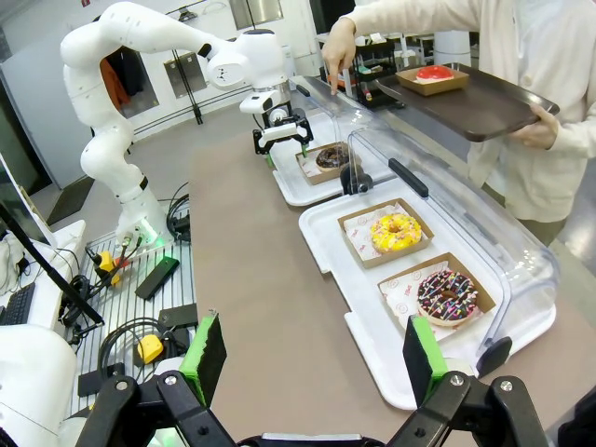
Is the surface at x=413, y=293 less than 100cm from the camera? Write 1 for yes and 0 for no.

1

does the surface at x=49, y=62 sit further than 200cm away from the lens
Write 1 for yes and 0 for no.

1

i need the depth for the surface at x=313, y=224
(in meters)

Roughly 0.685m.

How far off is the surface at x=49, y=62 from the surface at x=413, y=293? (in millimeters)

I'd say 4352mm.

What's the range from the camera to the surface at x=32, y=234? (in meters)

I'd estimate 0.818m.

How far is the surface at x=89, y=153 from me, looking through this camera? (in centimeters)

Depth: 79.0cm.

